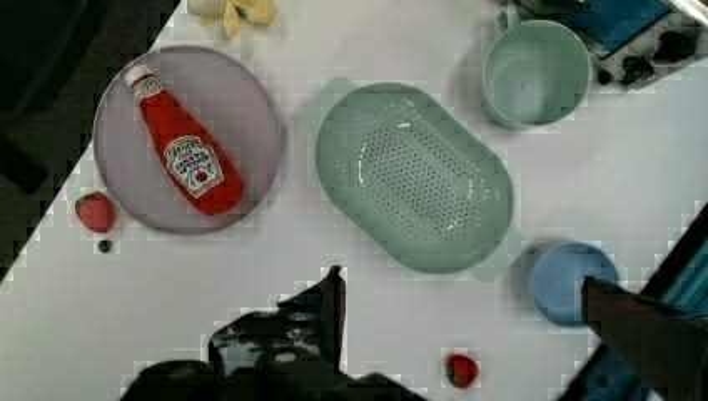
[request] Report the depth value at point x=665, y=328. [inches] Leave out the unit.
[reply] 5.0
[request] What's the distance from my viewpoint to point x=391, y=365? [inches] Leave out the unit.
[reply] 25.9
[request] Tell me the distance between point x=391, y=365 and point x=665, y=328. [inches] Leave out the unit.
[reply] 22.2
